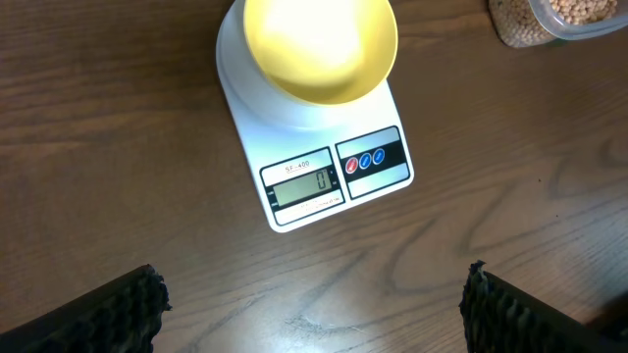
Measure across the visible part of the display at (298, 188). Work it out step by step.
True size ≈ 5.1 cm
Edges: (276, 196), (329, 178)
Size in pixels = √((329 − 276)² + (196 − 178)²) = 56 px
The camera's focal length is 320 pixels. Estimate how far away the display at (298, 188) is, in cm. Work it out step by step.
Depth = focal length × true size ÷ size in pixels = 320 × 5.1 ÷ 56 = 29.1 cm
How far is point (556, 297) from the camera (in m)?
0.368
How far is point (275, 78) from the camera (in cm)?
26.5
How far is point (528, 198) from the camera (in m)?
0.368
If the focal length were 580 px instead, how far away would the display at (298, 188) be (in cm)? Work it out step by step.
Depth = focal length × true size ÷ size in pixels = 580 × 5.1 ÷ 56 = 52.8 cm
